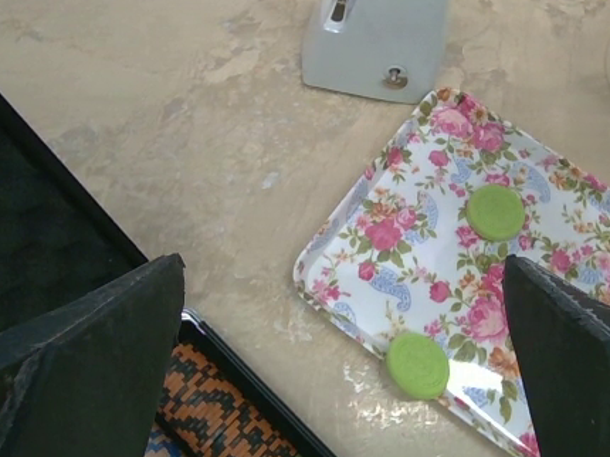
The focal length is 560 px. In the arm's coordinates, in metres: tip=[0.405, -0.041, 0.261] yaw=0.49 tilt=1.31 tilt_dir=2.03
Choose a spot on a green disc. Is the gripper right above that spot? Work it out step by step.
Green disc: at (417, 364)
Where the gripper would land: (314, 377)
Error right in the image: about 0.066 m
Error up in the image: about 0.007 m
Image right, in the arm's axes = (cos(yaw), sin(yaw)) = (cos(0.49), sin(0.49)) = (0.882, 0.471)
Image up, in the arm's axes = (-sin(yaw), cos(yaw)) = (-0.471, 0.882)
Move = error right * image right + error up * image up = 0.066 * (0.882, 0.471) + 0.007 * (-0.471, 0.882) = (0.055, 0.037) m
Target = tip + move = (0.405, -0.041) + (0.055, 0.037) = (0.460, -0.004) m
Length of the move = sqrt(0.055^2 + 0.037^2) = 0.066 m
Lined up (within 0.02 m)? 0.066 >= 0.02, so no
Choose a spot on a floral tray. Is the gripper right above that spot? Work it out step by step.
Floral tray: at (396, 263)
Where the gripper would land: (314, 377)
Error right in the image: about 0.056 m
Error up in the image: about 0.079 m
Image right, in the arm's axes = (cos(yaw), sin(yaw)) = (cos(0.49), sin(0.49)) = (0.882, 0.471)
Image up, in the arm's axes = (-sin(yaw), cos(yaw)) = (-0.471, 0.882)
Move = error right * image right + error up * image up = 0.056 * (0.882, 0.471) + 0.079 * (-0.471, 0.882) = (0.012, 0.096) m
Target = tip + move = (0.405, -0.041) + (0.012, 0.096) = (0.417, 0.055) m
Length of the move = sqrt(0.012^2 + 0.096^2) = 0.097 m
Lined up (within 0.02 m)? 0.097 >= 0.02, so no
